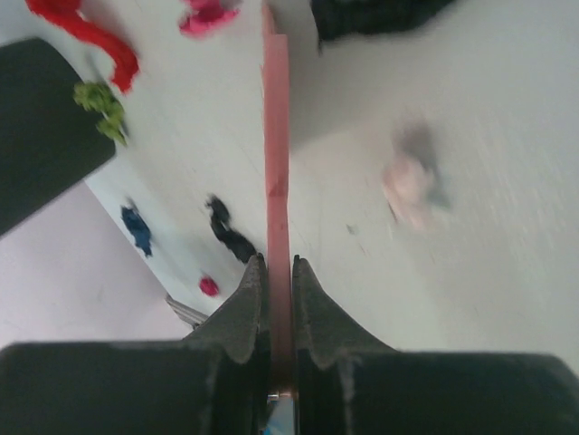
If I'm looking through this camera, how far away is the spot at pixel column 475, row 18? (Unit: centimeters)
Its depth is about 15.0 centimeters.

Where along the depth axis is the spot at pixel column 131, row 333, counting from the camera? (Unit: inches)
38.6 inches, roughly.

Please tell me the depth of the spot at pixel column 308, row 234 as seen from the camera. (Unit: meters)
It's roughly 0.335 meters from the lens.

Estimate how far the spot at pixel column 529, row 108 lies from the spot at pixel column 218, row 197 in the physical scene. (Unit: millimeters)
Roughly 311 millimeters.

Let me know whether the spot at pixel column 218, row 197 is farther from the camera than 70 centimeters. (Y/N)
N

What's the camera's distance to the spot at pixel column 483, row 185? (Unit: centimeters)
The spot at pixel column 483, row 185 sits about 19.2 centimeters away.

